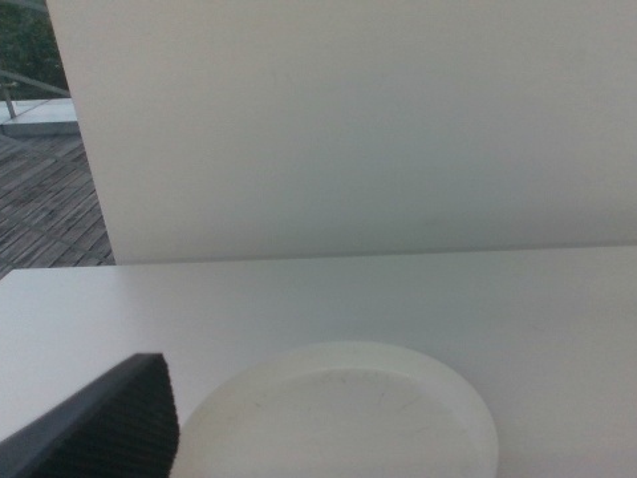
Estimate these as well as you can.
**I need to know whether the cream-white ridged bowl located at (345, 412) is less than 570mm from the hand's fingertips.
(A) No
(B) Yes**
B

